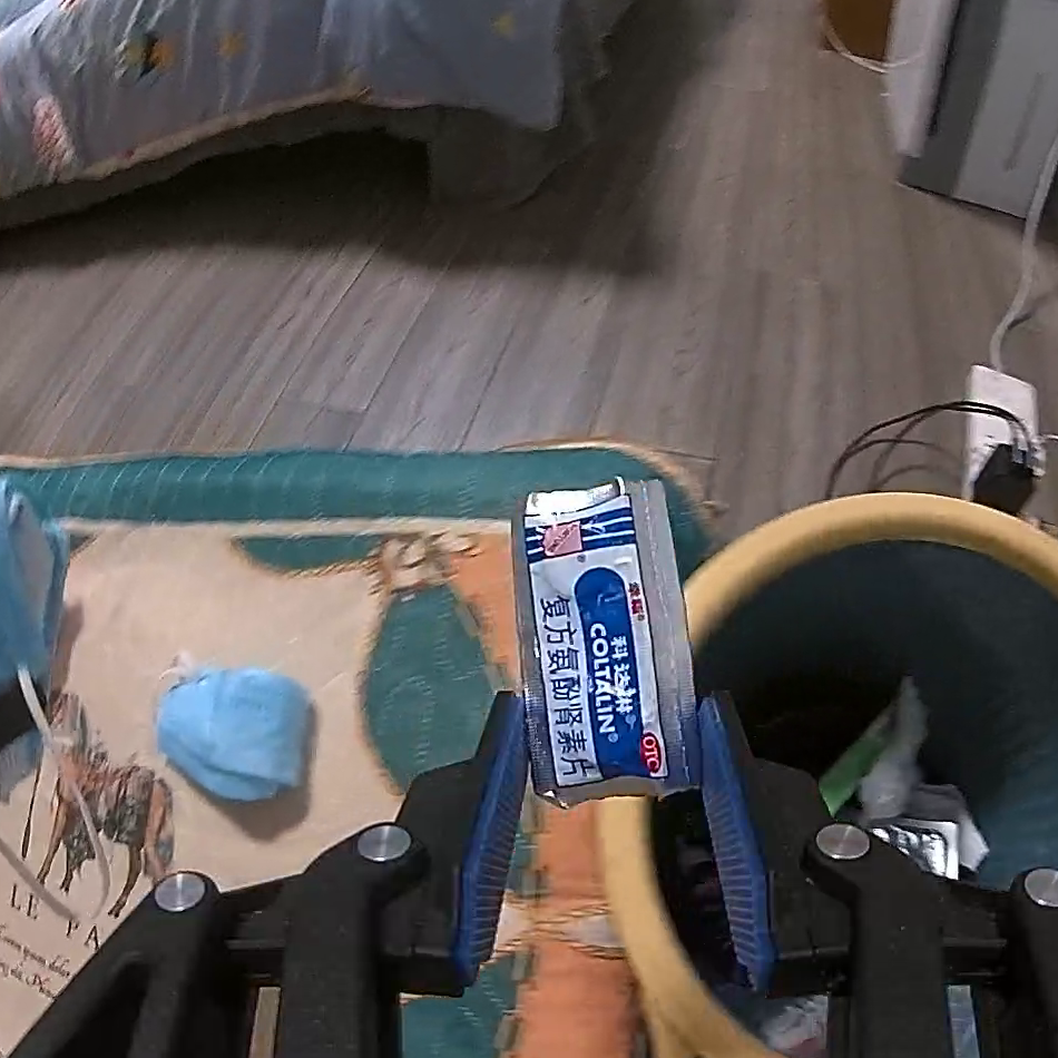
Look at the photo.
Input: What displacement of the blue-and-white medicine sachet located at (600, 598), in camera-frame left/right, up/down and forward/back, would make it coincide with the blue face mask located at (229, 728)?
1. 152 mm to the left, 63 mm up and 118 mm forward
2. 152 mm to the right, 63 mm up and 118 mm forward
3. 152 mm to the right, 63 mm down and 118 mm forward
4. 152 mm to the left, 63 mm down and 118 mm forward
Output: 4
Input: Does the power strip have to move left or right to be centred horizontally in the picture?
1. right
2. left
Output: 2
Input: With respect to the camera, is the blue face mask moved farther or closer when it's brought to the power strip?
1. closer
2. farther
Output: 2
